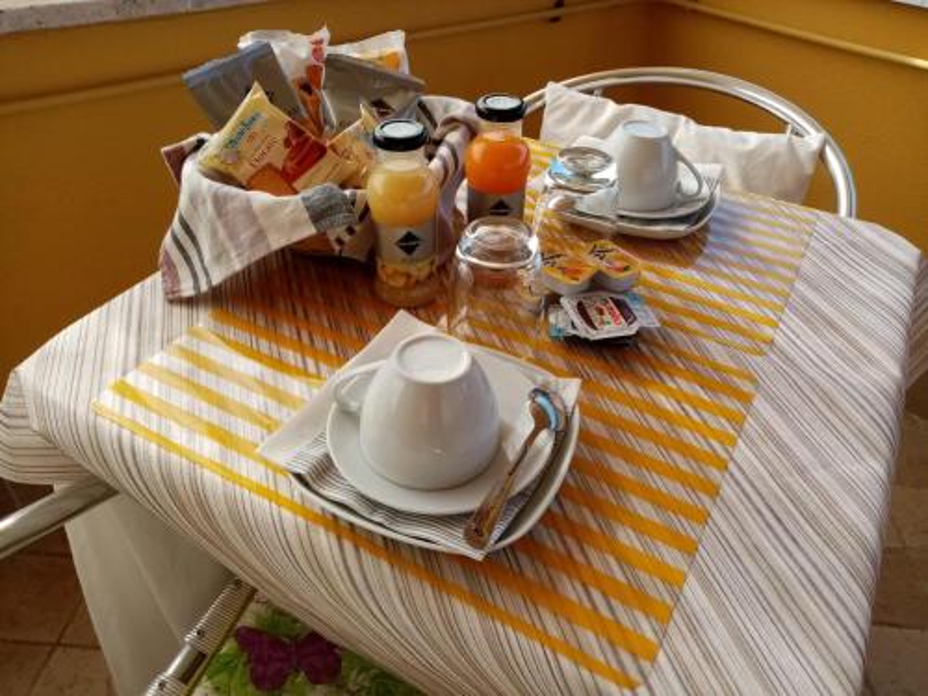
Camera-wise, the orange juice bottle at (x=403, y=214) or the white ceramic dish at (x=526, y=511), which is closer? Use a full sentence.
Between the orange juice bottle at (x=403, y=214) and the white ceramic dish at (x=526, y=511), the one closer to the camera is the white ceramic dish.
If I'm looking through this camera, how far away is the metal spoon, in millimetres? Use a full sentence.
Along the camera's viewing axis, the metal spoon is 684 millimeters out.
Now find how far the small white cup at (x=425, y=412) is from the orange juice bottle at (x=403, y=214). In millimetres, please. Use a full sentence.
From the orange juice bottle at (x=403, y=214) to the small white cup at (x=425, y=412) it is 220 millimeters.
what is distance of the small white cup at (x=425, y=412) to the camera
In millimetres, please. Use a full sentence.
Relative to the camera, the small white cup at (x=425, y=412) sits at a depth of 674 millimeters.
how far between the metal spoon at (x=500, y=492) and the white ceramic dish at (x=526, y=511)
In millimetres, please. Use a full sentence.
The segment joining the metal spoon at (x=500, y=492) and the white ceramic dish at (x=526, y=511) has a length of 22 millimeters.
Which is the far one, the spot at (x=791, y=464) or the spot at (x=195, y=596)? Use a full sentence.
As for the spot at (x=791, y=464) and the spot at (x=195, y=596), the farther away is the spot at (x=195, y=596).
